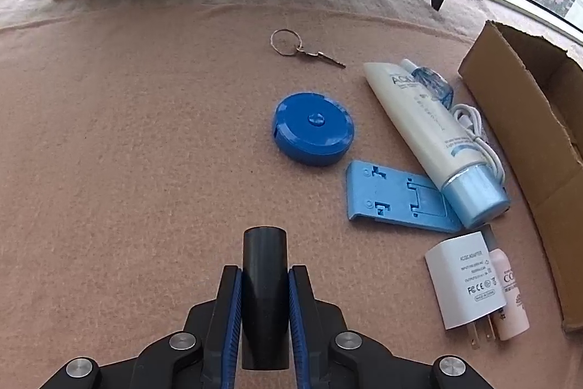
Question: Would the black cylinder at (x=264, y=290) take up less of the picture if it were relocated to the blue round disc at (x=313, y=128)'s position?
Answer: yes

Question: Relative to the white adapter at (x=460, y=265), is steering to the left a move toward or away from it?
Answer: away from

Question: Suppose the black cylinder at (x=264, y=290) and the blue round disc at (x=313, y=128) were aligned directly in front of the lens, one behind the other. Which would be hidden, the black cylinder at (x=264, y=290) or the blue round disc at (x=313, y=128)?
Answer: the blue round disc

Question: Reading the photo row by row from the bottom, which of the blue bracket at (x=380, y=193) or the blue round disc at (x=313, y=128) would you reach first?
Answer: the blue bracket

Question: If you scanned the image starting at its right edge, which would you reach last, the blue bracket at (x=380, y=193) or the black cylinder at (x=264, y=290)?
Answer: the black cylinder

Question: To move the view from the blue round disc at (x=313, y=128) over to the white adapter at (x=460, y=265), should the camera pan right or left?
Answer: right

